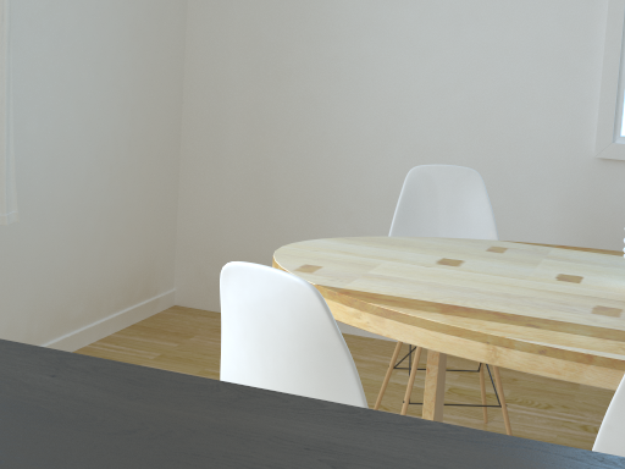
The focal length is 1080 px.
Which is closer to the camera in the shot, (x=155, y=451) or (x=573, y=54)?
(x=155, y=451)

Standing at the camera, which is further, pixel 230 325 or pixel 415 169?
pixel 415 169

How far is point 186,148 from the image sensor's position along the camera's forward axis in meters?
5.02

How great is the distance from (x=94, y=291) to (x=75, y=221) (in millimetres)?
355

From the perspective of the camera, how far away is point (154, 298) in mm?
4971

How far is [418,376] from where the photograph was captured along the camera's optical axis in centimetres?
433

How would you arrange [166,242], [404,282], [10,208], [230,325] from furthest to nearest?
[166,242], [10,208], [404,282], [230,325]

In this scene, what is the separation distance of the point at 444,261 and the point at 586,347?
2.58 feet

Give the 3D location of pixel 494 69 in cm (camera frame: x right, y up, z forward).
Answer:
(76, 69, 444)

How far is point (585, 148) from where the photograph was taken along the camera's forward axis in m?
4.36

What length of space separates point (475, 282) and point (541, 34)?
190cm

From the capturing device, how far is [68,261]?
428cm

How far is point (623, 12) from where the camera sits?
4174 mm

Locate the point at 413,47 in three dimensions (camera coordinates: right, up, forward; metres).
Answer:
(0.43, 0.80, 4.55)

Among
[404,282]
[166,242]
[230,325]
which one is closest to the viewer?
[230,325]

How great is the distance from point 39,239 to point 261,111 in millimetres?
1250

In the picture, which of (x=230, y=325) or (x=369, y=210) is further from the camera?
(x=369, y=210)

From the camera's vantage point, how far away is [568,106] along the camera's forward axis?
14.3ft

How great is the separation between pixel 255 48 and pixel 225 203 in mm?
728

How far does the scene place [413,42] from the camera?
4544mm

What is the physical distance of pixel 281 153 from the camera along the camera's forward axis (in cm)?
485

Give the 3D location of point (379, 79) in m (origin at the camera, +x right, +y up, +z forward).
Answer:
(0.29, 0.67, 4.63)

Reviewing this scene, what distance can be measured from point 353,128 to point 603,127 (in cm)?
107
